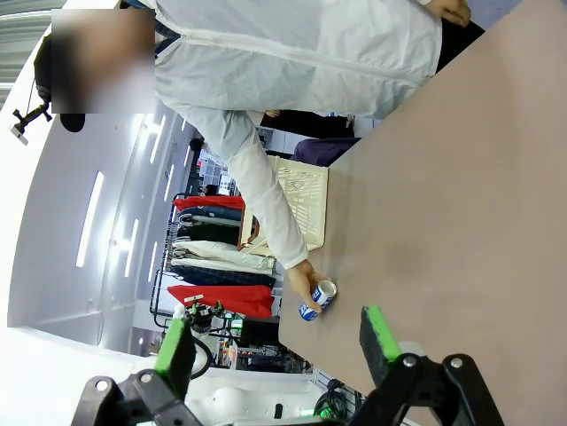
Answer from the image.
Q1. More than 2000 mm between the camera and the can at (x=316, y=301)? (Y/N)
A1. N.

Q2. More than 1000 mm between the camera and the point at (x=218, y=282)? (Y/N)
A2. Y.

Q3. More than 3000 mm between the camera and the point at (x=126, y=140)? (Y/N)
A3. Y.

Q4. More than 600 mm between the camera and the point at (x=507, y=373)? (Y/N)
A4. N.

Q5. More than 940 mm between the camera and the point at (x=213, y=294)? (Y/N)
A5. Y.

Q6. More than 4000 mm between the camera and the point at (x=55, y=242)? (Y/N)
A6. N.

